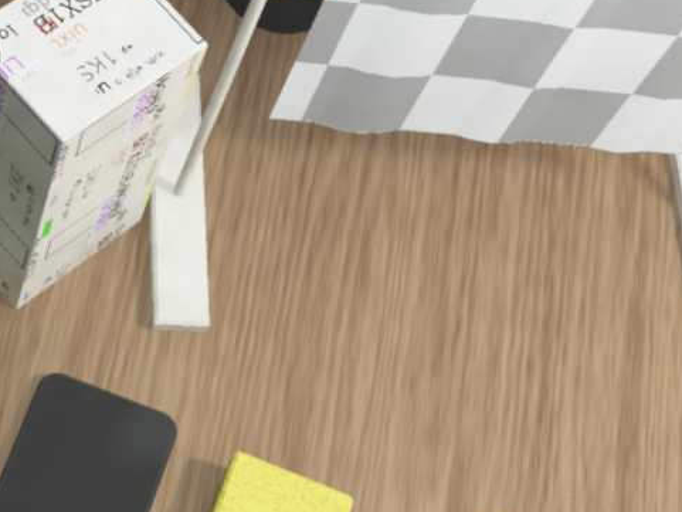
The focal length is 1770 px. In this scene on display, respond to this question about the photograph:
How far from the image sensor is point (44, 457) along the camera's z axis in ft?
2.951

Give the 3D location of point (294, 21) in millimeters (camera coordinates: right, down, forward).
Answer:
(-28, -140, 1054)

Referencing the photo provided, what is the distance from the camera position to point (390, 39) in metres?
0.836

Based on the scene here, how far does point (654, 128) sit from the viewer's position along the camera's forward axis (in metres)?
0.930

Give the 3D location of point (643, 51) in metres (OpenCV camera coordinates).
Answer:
(0.147, -0.099, 0.864)

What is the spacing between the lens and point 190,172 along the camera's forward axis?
957 mm

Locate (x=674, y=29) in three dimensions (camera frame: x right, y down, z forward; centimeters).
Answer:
(15.9, -10.8, 84.8)

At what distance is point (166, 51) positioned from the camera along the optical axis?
81.4 cm

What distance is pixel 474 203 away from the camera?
1.049 meters

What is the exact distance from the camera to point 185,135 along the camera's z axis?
1001mm

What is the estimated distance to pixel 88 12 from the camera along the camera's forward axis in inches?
31.97

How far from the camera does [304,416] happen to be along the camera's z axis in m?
0.959
